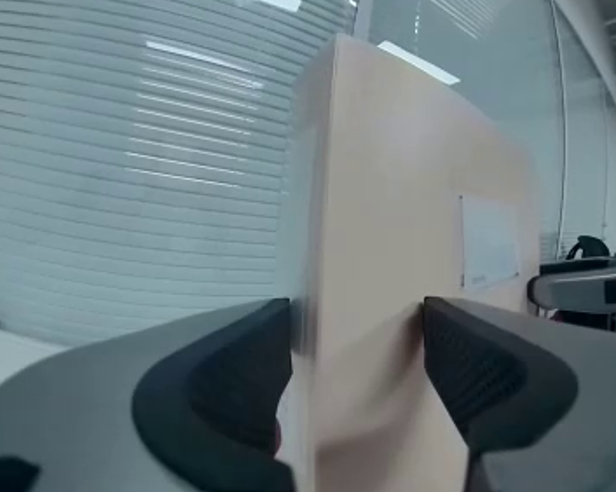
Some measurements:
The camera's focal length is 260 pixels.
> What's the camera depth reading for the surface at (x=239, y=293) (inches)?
17.6 in
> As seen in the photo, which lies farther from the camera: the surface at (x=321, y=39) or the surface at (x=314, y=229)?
the surface at (x=321, y=39)
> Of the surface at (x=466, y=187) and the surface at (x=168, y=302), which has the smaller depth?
the surface at (x=466, y=187)
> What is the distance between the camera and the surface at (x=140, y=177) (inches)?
14.0 in
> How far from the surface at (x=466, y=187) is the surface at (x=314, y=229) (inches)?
2.9 in
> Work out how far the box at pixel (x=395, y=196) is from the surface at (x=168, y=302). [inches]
16.4 in
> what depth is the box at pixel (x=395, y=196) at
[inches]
3.7 in
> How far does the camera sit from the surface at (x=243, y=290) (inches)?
17.6 in
